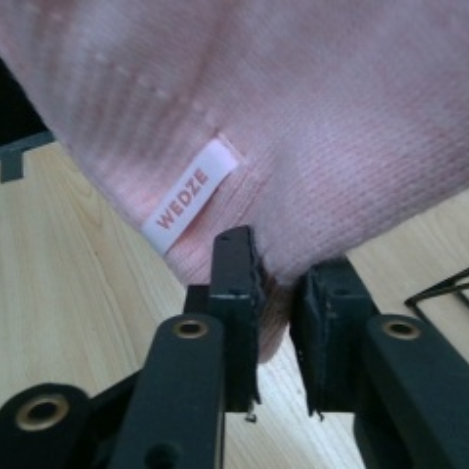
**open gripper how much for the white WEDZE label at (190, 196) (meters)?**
0.012 m.

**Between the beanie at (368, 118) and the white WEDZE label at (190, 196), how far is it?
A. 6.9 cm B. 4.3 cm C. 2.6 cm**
A

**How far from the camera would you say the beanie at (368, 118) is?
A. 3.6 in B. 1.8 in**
A

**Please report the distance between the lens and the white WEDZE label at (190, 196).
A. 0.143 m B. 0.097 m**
A

